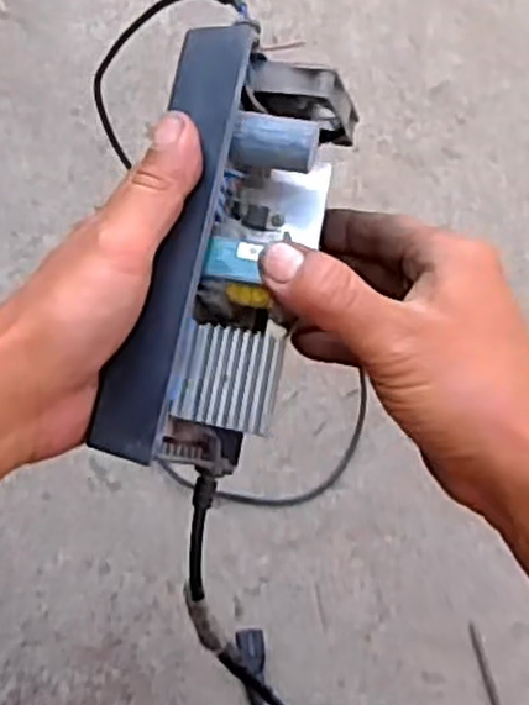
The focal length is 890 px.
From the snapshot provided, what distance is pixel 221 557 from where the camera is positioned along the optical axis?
0.825 metres

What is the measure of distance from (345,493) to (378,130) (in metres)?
0.403

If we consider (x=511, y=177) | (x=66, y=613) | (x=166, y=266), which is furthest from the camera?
(x=511, y=177)

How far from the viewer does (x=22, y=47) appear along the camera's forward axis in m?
1.007

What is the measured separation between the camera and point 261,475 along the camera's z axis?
864 mm

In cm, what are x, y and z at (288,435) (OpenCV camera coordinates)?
(2.1, 7.6, 86.8)

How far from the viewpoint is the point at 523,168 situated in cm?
100.9

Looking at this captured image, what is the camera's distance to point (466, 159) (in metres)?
1.006

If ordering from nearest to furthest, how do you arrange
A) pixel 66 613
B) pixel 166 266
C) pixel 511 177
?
pixel 166 266 → pixel 66 613 → pixel 511 177

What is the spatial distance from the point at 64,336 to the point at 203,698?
0.556m

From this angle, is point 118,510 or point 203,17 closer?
point 118,510

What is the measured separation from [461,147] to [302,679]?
1.895 ft

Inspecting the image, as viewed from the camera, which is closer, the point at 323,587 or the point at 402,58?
the point at 323,587

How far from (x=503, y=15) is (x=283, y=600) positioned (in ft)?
2.345

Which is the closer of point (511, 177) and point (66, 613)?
point (66, 613)

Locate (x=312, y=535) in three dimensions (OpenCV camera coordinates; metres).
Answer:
(0.041, 0.163, 0.848)

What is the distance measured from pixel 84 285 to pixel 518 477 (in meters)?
0.171

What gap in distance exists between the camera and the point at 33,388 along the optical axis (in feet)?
1.064

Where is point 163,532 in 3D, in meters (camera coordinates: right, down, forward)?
(-0.093, 0.162, 0.835)

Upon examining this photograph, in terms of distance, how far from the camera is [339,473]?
866mm

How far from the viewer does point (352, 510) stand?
861mm

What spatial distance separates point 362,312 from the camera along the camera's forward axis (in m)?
0.341

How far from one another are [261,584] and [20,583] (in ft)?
0.697
